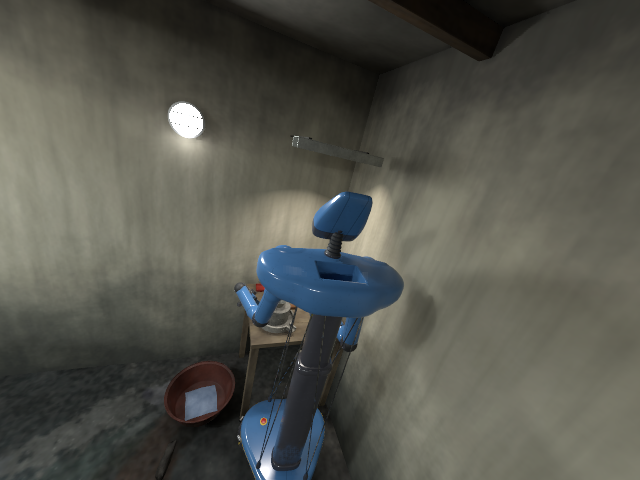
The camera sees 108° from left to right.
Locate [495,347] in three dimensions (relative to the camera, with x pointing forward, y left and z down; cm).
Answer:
(83.4, -63.2, 38.7)

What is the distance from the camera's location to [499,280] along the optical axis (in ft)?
2.751

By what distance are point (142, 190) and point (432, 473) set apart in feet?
7.167

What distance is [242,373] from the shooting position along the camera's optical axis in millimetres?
2116

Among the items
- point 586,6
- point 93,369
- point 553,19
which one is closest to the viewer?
point 586,6

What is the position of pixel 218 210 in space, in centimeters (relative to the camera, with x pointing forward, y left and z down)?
(169.5, 74.3, -21.6)

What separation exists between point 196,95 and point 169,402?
6.881ft

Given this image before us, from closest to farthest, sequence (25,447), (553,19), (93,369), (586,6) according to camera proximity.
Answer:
(586,6) → (553,19) → (25,447) → (93,369)

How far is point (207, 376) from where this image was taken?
197.8 centimetres

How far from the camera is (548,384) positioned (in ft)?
2.277

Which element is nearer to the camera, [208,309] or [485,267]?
[485,267]

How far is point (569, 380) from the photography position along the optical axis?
2.144 feet

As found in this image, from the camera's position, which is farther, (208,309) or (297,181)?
(208,309)

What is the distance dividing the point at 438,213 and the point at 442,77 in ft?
2.231

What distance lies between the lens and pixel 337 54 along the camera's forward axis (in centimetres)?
149.3

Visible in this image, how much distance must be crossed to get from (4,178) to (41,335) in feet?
3.703

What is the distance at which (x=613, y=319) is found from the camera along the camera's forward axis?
58.9 centimetres

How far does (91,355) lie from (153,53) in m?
2.216

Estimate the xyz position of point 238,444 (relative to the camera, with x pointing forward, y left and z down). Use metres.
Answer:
(1.631, 0.575, 1.442)

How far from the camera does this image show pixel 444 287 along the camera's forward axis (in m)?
1.043

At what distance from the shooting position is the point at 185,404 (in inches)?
70.01

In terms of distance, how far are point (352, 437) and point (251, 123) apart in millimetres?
2263
